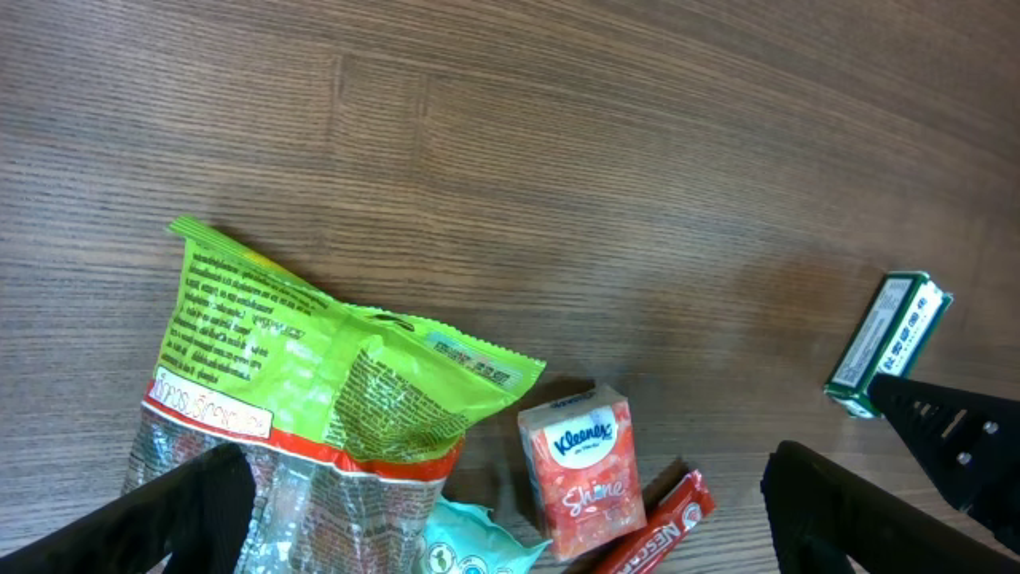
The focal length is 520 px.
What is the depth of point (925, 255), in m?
0.373
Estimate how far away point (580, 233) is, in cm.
26.5
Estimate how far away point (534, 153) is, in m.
0.251
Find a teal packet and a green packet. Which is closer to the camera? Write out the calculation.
Teal packet: at (469, 547), depth ≈ 23.2 cm
Green packet: at (345, 383), depth ≈ 18.5 cm
Comparison: 18.5 < 23.2
Closer to the camera: green packet
